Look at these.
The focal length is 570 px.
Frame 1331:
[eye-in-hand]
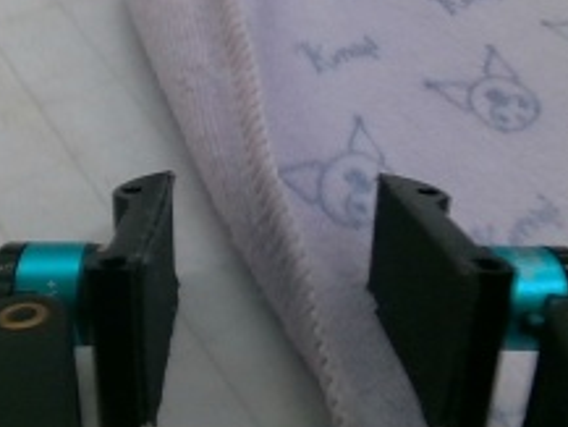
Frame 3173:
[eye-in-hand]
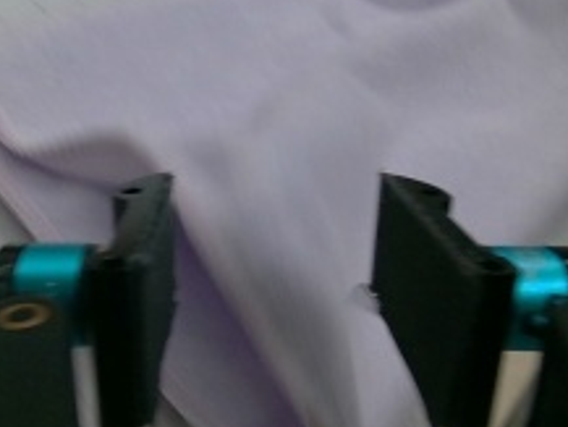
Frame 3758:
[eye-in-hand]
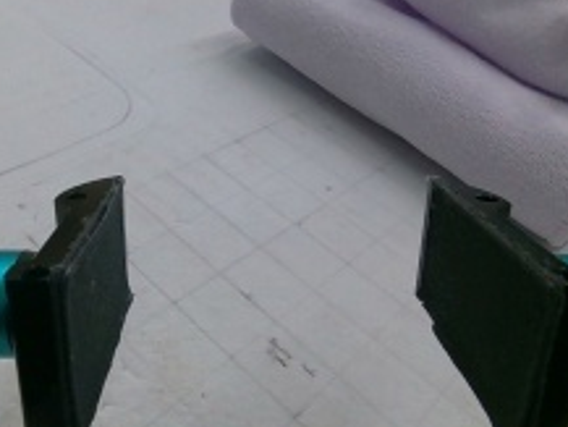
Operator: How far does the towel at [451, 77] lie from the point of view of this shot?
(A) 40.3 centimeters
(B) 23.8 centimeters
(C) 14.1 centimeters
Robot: B
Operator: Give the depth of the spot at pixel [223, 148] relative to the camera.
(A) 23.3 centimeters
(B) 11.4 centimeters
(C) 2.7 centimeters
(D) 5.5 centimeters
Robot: A
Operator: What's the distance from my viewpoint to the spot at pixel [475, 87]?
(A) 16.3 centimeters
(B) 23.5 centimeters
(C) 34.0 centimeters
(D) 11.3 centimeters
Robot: B
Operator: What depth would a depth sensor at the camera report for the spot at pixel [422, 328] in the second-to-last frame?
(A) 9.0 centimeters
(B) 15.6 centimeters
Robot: A
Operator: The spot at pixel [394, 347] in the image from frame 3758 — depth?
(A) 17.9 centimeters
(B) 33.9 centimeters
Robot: A
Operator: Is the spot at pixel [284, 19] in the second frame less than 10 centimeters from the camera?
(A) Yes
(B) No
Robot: B
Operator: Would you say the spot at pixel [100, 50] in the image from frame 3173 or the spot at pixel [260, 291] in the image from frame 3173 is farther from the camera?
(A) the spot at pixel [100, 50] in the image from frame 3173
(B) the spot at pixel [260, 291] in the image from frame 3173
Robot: A
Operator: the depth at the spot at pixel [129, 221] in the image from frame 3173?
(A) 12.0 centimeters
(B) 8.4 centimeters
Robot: B
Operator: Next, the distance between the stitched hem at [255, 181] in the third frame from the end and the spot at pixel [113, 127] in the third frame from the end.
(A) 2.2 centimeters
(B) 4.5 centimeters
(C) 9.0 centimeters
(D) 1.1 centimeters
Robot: B
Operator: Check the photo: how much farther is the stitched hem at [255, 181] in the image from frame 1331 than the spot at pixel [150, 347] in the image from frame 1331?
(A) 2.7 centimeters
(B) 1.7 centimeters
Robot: A
